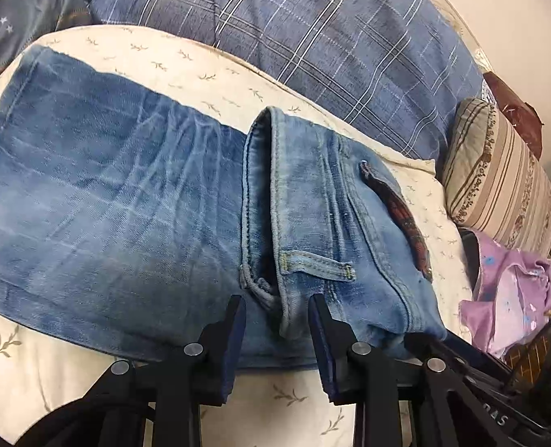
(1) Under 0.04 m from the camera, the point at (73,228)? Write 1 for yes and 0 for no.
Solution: 0
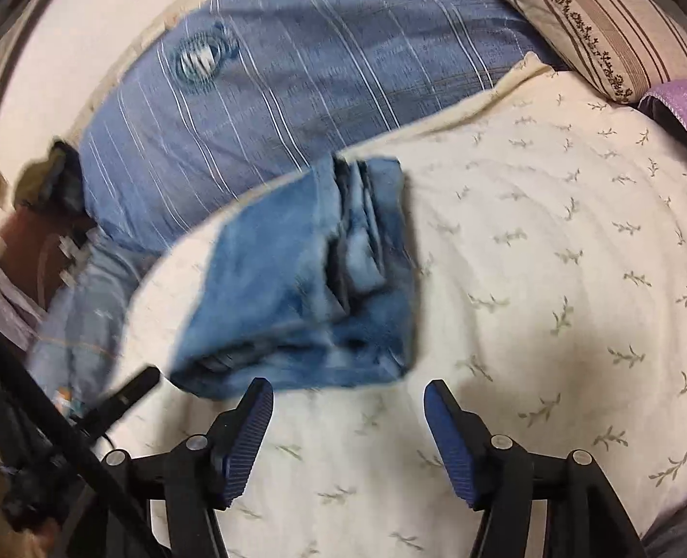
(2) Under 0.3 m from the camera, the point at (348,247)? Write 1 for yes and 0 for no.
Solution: 1
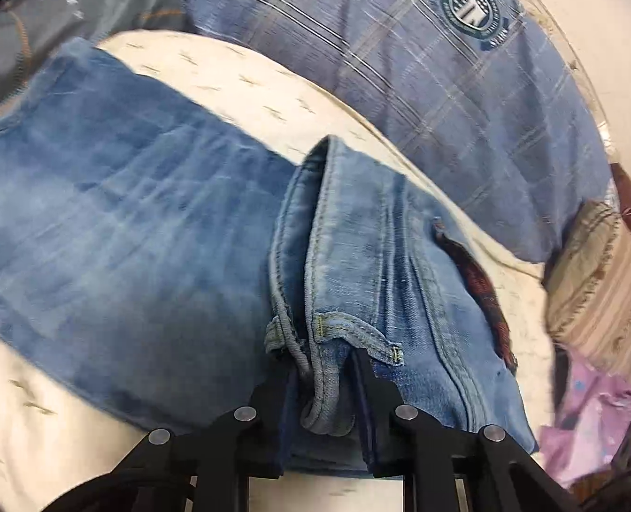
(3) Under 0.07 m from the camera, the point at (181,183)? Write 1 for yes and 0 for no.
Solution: 0
